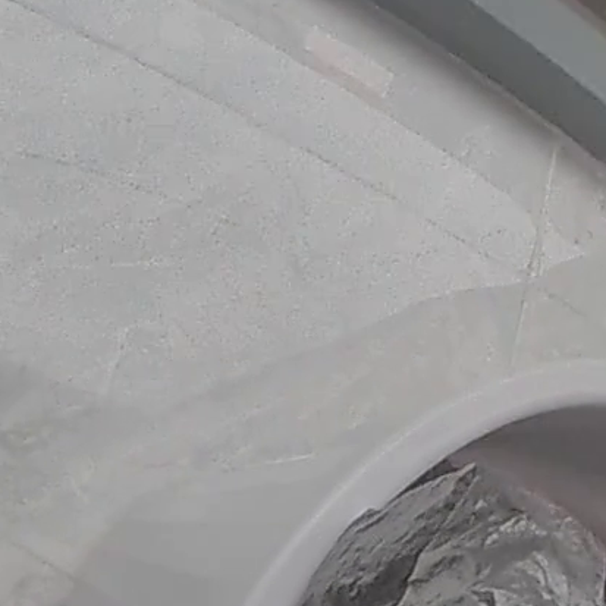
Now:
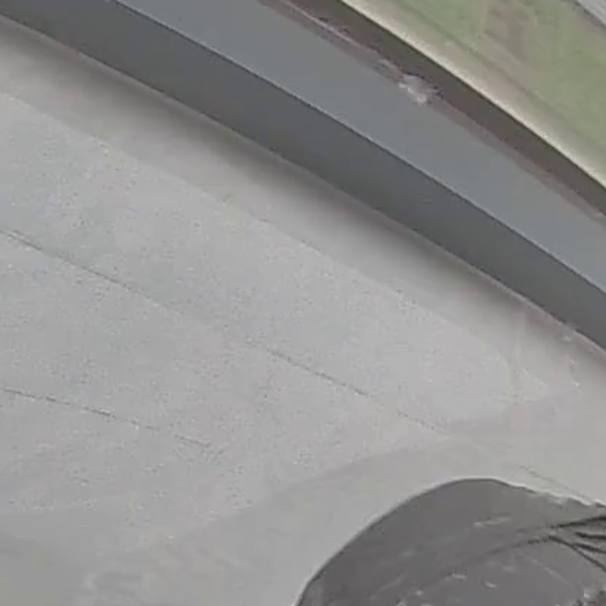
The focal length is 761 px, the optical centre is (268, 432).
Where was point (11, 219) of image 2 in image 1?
[69, 12]
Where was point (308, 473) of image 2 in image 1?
[332, 262]
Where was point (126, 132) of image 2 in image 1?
out of view
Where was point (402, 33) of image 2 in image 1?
out of view
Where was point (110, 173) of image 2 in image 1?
out of view
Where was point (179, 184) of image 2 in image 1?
out of view
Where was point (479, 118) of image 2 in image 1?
out of view
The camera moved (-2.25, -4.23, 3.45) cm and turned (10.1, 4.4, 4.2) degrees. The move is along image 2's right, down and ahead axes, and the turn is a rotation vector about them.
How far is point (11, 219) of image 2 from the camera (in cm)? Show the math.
Same point in image 1: (69, 12)
Lens distortion: too large to triangulate
Depth ≈ 35.2 cm
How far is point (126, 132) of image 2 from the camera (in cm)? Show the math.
Same point in image 1: out of view, so can't triangulate
Depth ≈ 39.5 cm
